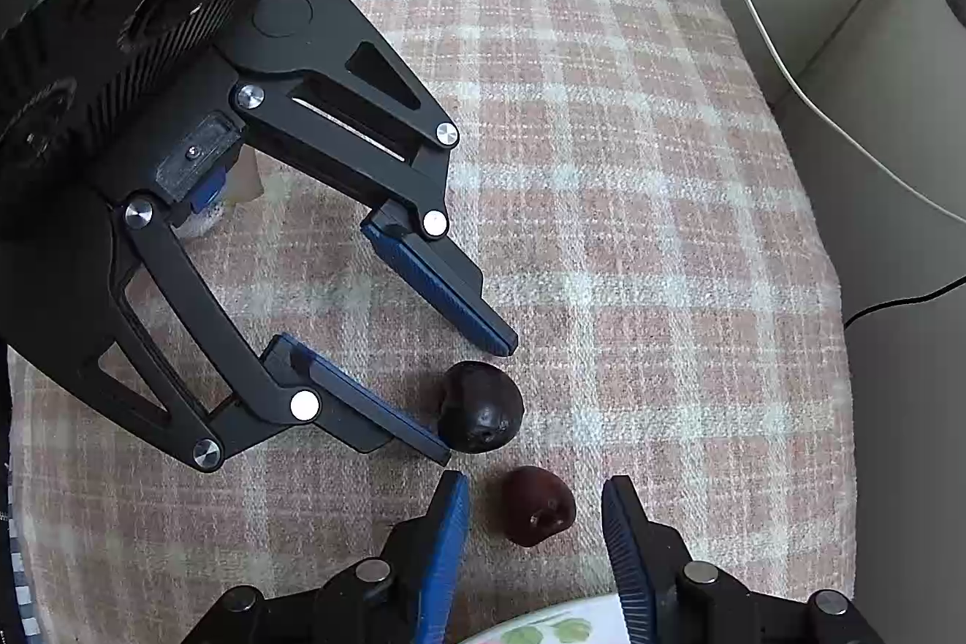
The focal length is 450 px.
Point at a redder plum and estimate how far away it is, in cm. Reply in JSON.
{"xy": [538, 505], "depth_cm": 12.4}
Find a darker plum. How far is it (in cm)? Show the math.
Location: (481, 406)
Opposite edges: (475, 454), (488, 364)
Size in the image = sqrt((488 - 475)**2 + (454 - 364)**2) = 91 px
True size ~ 2.6 cm
Distance = focal length * true size / size in the image = 450 * 2.6 / 91 = 12.9 cm
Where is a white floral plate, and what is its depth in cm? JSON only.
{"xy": [513, 642], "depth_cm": 10.5}
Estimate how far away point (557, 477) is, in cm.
13.4
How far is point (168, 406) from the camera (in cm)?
7.8
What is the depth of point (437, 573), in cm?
7.8
